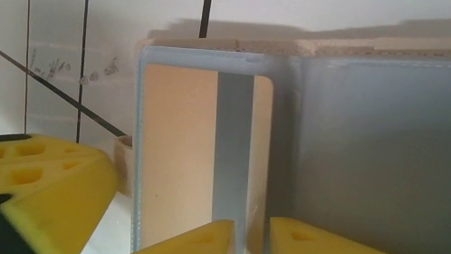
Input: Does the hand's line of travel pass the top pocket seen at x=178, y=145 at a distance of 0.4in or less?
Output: No
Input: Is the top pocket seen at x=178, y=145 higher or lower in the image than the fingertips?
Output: Higher
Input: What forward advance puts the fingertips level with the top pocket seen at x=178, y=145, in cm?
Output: 2.8
